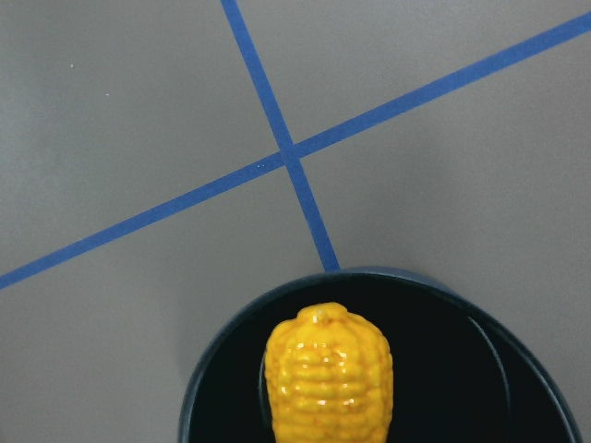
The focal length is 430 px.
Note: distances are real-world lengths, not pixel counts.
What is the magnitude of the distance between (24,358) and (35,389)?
0.025 meters

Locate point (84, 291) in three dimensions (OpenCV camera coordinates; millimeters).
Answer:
(-158, 53, 318)

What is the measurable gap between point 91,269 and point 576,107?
335 millimetres

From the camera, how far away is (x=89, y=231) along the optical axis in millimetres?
317

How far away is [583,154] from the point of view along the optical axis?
9.40 inches

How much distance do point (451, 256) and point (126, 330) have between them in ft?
0.754

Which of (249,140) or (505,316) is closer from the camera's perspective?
(505,316)

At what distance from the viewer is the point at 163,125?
303mm

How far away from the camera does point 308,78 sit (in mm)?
277

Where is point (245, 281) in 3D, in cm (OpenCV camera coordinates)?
(-3.4, 4.1, 28.7)

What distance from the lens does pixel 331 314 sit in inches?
6.21

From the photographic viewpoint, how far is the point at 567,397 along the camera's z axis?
0.240 m

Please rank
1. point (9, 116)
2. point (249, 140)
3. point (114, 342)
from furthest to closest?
point (9, 116) → point (114, 342) → point (249, 140)

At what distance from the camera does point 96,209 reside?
31.6 centimetres

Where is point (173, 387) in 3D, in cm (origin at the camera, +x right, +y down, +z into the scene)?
(-8.6, 11.8, 30.0)

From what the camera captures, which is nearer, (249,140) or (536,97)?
(536,97)

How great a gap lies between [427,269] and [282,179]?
4.24 inches

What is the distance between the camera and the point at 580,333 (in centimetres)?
23.9

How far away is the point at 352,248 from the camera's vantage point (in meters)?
0.270

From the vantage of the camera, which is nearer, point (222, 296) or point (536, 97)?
point (536, 97)

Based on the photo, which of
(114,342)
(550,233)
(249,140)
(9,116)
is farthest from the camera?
(9,116)

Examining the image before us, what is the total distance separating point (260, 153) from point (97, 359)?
0.640 feet

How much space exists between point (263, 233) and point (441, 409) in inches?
5.95
